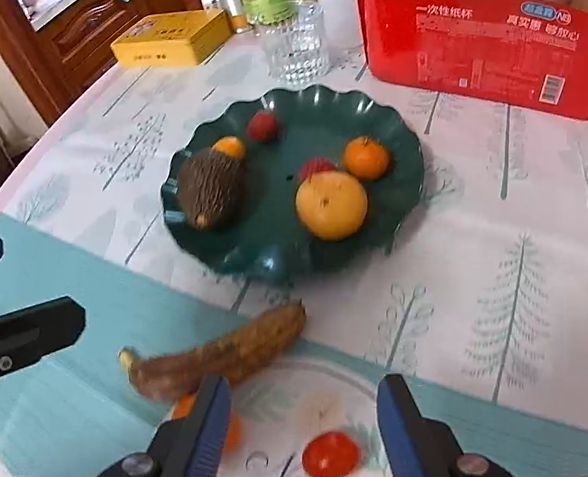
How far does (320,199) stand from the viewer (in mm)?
308

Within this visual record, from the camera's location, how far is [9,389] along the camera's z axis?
0.316 metres

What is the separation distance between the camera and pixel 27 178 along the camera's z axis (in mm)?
506

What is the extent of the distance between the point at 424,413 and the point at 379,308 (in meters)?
0.086

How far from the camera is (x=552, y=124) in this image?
1.276 ft

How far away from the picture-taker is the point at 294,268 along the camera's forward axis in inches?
12.44

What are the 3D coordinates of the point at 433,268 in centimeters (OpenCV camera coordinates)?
(11.0, 2.3, 31.6)

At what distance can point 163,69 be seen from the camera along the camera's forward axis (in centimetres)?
59.2

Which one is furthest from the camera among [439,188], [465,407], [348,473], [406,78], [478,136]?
[406,78]

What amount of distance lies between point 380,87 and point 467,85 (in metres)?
0.102

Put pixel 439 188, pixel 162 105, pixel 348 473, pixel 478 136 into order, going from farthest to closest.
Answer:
pixel 162 105, pixel 478 136, pixel 439 188, pixel 348 473

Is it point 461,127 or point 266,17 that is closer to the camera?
point 461,127

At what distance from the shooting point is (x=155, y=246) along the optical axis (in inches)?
14.95

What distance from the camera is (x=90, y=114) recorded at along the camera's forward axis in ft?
1.842

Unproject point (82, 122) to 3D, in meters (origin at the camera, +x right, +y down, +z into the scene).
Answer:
(-0.316, -0.179, 0.553)

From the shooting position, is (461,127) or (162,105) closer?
(461,127)

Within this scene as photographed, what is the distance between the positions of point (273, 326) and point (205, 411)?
0.617 ft

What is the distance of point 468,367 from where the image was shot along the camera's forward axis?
265 millimetres

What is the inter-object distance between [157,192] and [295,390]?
0.843ft

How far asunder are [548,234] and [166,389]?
0.333 meters

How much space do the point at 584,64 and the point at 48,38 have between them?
1473mm

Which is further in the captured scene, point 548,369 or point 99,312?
point 99,312

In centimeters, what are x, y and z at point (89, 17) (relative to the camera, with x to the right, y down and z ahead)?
(-75.1, -83.5, 125.2)
